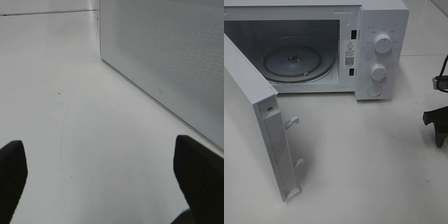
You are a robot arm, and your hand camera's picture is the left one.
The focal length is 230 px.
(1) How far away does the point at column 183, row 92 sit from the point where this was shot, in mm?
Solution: 388mm or so.
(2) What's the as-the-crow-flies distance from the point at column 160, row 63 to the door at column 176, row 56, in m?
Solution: Roughly 0.040m in a straight line.
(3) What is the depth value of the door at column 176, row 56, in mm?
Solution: I'd estimate 358mm.
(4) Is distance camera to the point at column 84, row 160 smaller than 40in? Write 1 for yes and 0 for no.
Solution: 1
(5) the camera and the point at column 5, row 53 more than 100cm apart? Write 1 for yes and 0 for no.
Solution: 0
